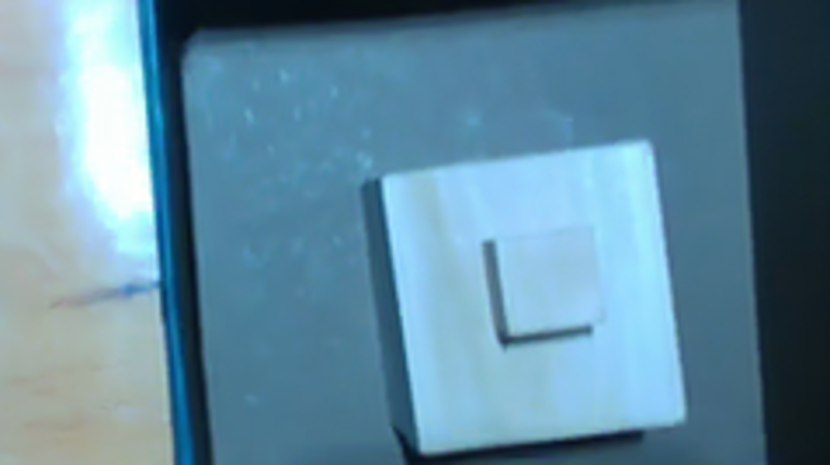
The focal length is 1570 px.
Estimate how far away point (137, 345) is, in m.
0.408
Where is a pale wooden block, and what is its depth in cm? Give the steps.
Location: (533, 352)
Endpoints: (387, 319), (669, 282)
Apparent span = √((669 - 387)² + (319 - 282)²) = 284 px
Real span ≈ 6.0 cm
Distance from the camera = focal length · real span / apparent span = 1570 · 6.0 / 284 = 33.2 cm
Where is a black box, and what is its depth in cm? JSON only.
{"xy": [369, 46], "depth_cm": 39.6}
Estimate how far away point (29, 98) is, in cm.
40.7
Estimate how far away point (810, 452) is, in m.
0.368
